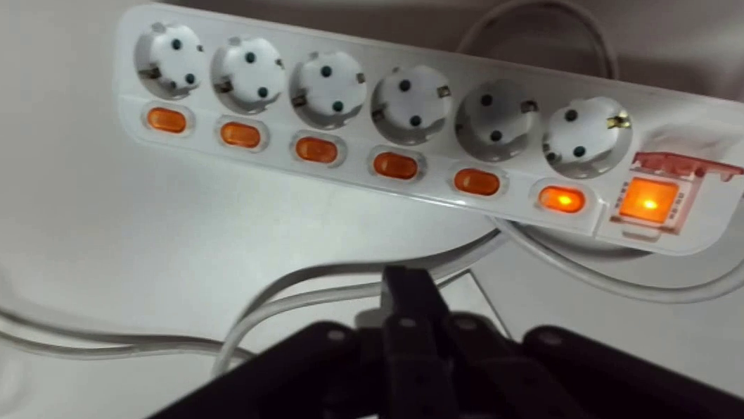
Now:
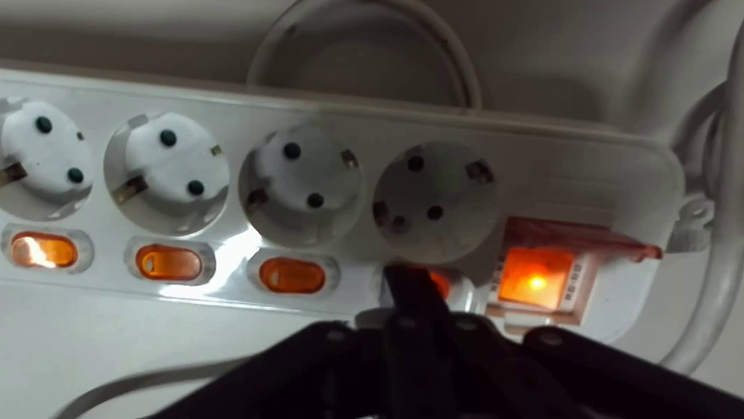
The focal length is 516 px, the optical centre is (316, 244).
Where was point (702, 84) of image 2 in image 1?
out of view
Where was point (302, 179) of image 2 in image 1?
[489, 120]
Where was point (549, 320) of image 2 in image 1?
[656, 231]
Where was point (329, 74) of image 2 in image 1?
[510, 53]
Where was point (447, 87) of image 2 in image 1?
[594, 68]
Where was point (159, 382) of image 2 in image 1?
[345, 269]
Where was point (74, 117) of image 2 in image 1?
[361, 64]
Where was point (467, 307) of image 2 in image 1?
[596, 220]
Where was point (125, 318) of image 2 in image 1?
[331, 218]
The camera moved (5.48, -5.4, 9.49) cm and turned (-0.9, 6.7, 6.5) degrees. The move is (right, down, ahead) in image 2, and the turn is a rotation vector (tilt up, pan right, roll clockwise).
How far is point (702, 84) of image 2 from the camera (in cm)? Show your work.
Same point in image 1: out of view, so can't triangulate
Estimated depth ≈ 20.1 cm
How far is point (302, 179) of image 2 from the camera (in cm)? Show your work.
Same point in image 1: (489, 120)
Lens distortion: small
Without the rotation = (489, 120) rotated by (0.9, -6.7, -6.5) degrees = (410, 100)
Disparity in x = 410 - 302 = 108 px
Pixels from centre = 410 - 316 = 94 px
Depth = (focal length × move right - pixels from centre × move ahead) / disparity = (516 × 5.48 - 94 × 9.49) / 108 = (2827.68 - 892.06) / 108 = 1935.62 / 108 = 17.9 cm
